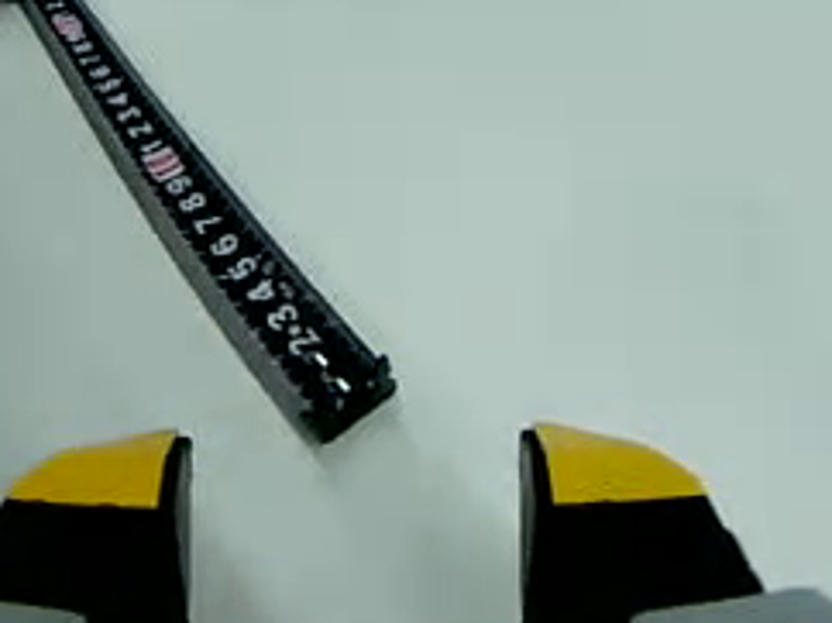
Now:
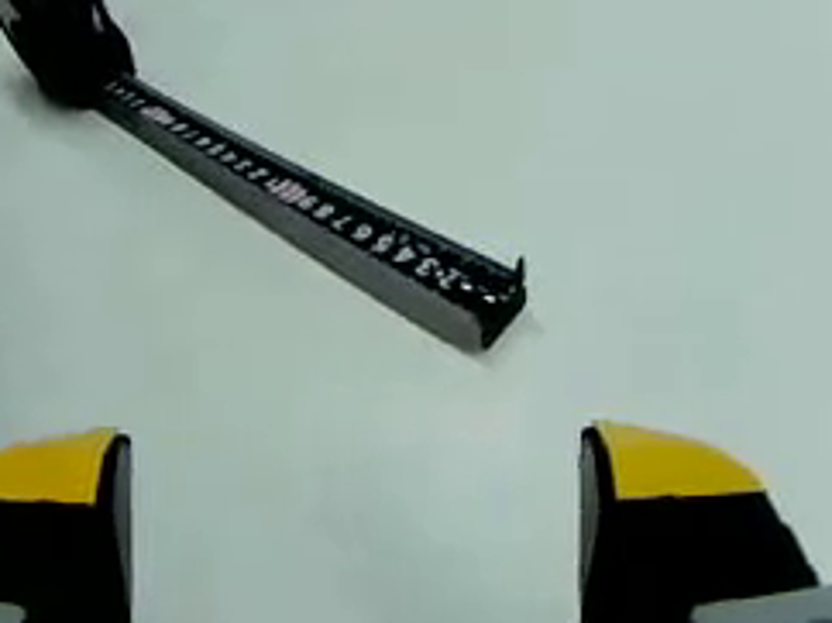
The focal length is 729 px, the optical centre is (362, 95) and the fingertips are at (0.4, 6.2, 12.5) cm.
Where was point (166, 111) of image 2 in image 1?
[79, 23]
